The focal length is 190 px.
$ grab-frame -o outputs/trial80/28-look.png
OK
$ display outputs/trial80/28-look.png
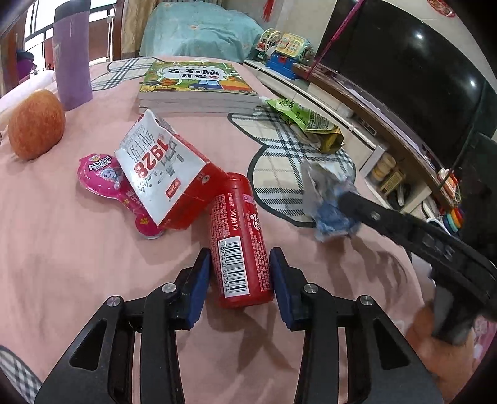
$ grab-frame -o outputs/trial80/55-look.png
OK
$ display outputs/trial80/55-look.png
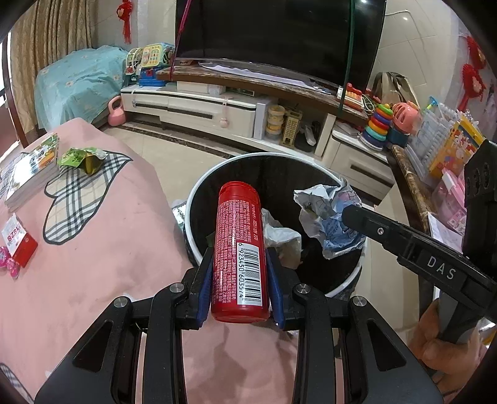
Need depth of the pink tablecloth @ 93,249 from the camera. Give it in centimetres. 16.8 cm
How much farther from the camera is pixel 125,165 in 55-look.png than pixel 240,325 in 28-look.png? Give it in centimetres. 15.7 cm
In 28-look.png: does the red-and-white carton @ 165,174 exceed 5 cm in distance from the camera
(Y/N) Y
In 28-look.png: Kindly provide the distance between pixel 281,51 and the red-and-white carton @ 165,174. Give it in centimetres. 147.7 cm
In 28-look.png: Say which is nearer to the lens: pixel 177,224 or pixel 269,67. pixel 177,224
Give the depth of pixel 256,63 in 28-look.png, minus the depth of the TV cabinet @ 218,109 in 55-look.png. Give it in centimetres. 21.7 cm
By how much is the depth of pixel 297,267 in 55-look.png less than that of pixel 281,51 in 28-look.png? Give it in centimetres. 76.2 cm
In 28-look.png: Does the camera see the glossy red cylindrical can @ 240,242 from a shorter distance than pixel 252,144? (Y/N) Y
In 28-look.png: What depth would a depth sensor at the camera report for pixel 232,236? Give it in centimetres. 10.4 cm
